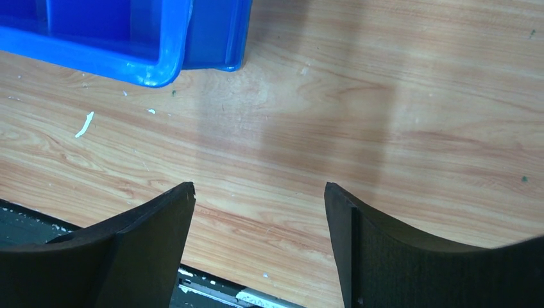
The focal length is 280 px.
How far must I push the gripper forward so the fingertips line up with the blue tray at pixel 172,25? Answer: Approx. 0.021 m.
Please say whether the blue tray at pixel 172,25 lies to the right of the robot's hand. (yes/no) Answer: No
